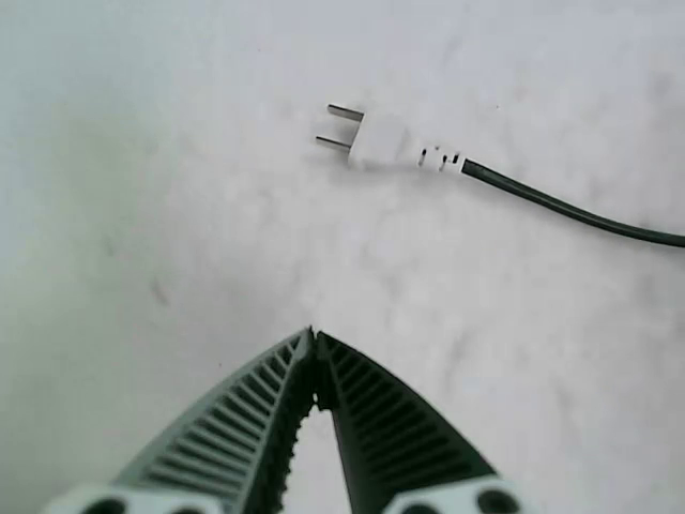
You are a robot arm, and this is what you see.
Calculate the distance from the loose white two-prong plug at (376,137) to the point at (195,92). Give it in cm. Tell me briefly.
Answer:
Straight-line distance, the loose white two-prong plug at (376,137) to the point at (195,92): 6.6 cm.
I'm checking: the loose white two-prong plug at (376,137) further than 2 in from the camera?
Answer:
Yes
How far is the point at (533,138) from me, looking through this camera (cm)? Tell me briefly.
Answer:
The distance between the lens and the point at (533,138) is 15.6 cm.
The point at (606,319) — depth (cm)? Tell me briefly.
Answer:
Seen from the camera, the point at (606,319) lies at a depth of 14.9 cm.
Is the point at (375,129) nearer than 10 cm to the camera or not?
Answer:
No
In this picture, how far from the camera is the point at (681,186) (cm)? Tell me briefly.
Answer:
From the lens, the point at (681,186) is about 15.0 cm away.
